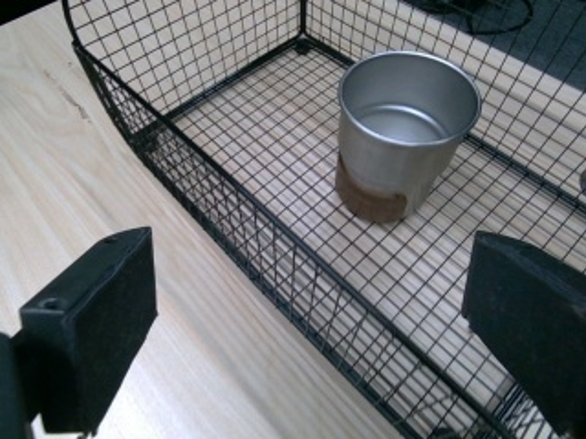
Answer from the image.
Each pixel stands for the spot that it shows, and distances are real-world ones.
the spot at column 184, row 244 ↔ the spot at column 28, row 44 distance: 0.317 metres
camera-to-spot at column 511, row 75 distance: 0.358 metres
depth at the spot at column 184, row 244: 0.282 metres
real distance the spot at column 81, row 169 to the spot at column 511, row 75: 0.378 metres
